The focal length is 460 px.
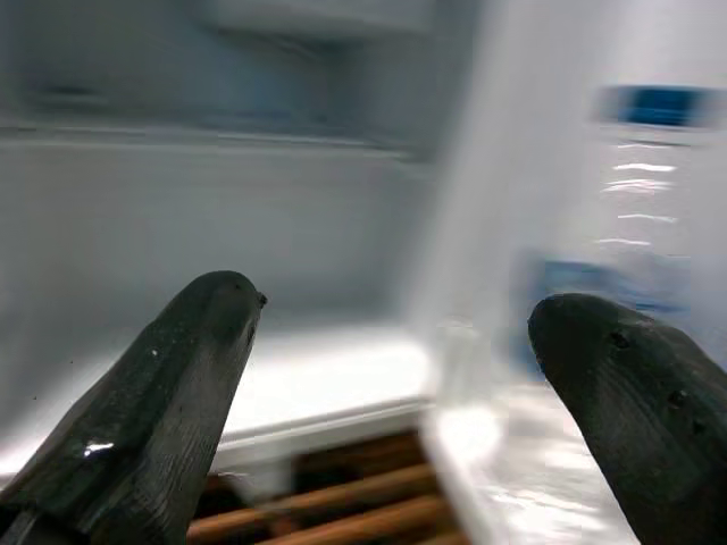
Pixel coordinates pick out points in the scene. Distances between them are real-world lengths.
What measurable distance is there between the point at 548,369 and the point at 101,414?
0.08 meters

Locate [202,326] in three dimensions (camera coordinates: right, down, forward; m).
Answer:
(-0.025, 0.010, 0.072)

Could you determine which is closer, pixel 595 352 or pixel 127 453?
pixel 127 453

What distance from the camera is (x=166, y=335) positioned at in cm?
7.0

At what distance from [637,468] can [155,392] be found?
0.242ft

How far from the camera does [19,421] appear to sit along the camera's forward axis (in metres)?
0.32

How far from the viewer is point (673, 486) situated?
66 millimetres

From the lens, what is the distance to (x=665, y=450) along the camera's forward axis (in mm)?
66

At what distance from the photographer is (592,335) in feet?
0.26

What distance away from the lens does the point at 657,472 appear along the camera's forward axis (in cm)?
6.8

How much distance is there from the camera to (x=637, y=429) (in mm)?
71

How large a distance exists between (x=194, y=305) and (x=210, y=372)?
0.01m

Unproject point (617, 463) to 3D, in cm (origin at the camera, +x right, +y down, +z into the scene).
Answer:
(4.3, 3.3, 7.6)

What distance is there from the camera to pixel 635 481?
72 millimetres

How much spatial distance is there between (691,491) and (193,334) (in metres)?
0.07

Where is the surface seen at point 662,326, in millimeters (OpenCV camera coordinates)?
(49, 10, 74)

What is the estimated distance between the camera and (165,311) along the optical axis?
78 millimetres

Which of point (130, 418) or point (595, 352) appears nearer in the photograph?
point (130, 418)
